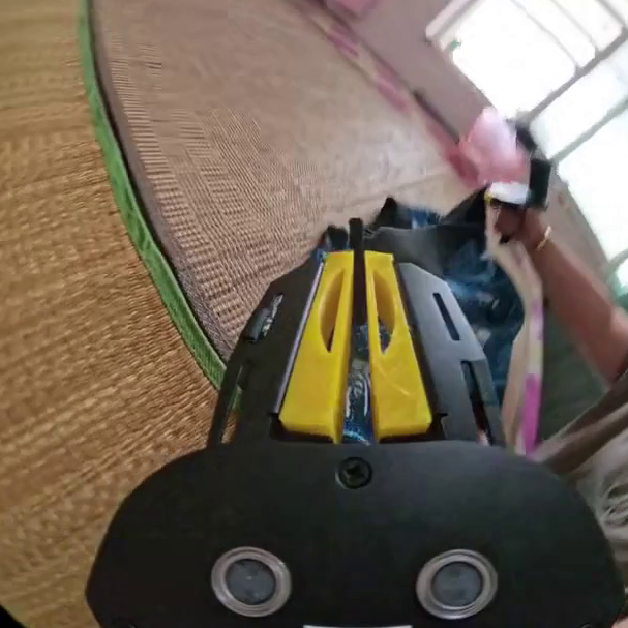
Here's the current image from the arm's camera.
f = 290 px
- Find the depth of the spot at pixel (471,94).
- Estimated at 1.286 m.
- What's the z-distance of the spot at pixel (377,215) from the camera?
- The depth is 0.506 m.
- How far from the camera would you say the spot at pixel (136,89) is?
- It's roughly 0.295 m from the lens.
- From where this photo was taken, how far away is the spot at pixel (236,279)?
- Somewhere near 0.300 m.
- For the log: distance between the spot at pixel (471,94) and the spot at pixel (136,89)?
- roughly 1.900 m
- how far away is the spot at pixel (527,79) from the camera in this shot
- Somewhere near 1.107 m.
